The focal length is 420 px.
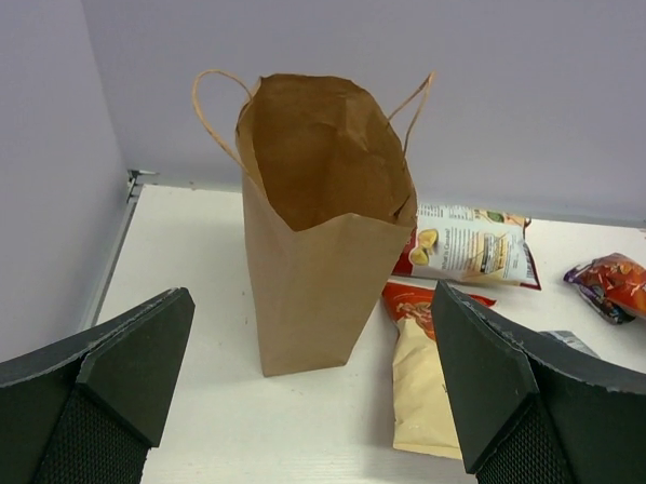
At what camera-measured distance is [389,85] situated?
68.5 cm

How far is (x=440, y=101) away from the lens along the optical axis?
70.8 centimetres

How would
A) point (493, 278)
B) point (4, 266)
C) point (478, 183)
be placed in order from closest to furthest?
point (4, 266) < point (493, 278) < point (478, 183)

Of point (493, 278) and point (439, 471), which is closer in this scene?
point (439, 471)

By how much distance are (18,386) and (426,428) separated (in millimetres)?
496

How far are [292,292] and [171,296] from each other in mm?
295

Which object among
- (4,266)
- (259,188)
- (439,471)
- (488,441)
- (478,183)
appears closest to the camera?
(488,441)

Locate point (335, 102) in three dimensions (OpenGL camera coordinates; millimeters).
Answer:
(16, 183, -553)

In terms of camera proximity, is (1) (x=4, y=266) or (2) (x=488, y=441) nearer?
(2) (x=488, y=441)

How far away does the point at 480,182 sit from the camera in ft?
2.802

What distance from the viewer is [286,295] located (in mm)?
436

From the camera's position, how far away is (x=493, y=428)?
0.305 ft

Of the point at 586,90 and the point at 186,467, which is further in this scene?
the point at 586,90

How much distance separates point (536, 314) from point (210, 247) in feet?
1.892

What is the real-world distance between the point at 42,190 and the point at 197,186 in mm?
307

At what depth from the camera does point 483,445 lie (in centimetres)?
9.8

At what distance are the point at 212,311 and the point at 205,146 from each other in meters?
0.312

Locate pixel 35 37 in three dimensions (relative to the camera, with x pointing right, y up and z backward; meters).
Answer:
(-0.326, 0.232, -0.481)

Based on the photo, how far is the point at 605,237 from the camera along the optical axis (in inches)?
34.52

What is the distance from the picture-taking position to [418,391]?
1.713 ft

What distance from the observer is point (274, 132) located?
1.880ft

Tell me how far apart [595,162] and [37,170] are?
941 millimetres

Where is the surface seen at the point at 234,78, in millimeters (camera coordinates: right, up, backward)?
(-139, 257, -666)
